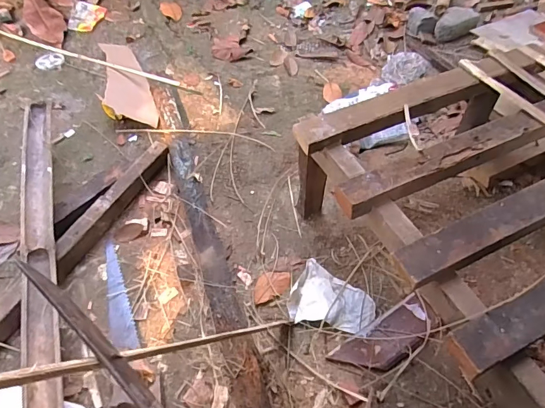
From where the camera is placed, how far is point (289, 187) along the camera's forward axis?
1113 millimetres

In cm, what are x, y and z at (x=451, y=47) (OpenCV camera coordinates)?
(63.0, -55.2, 145.8)

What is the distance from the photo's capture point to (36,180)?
101.4cm

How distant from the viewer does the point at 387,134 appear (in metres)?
1.164

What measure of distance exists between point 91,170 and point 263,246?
555 millimetres

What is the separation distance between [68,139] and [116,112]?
0.164m

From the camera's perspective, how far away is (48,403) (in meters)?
0.750

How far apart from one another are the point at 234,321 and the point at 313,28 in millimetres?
1173

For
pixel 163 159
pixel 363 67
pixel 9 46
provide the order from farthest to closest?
pixel 9 46 > pixel 363 67 > pixel 163 159

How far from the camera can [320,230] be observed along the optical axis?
1030 mm

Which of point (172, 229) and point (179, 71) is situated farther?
point (179, 71)

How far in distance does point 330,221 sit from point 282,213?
123 millimetres

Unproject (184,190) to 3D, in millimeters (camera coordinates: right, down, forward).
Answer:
(-226, -35, 1070)

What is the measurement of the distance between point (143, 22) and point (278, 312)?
131.7 centimetres

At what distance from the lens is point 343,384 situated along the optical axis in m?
0.806

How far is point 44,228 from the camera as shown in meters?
0.946

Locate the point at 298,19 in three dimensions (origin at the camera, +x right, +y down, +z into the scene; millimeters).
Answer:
(99, -714, 1601)

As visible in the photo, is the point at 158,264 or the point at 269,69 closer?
the point at 158,264

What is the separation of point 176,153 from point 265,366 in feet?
1.999

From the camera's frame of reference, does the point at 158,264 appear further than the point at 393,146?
No

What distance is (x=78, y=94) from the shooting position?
1.388 metres

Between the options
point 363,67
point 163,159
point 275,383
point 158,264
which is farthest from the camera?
point 363,67

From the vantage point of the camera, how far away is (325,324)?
869 mm
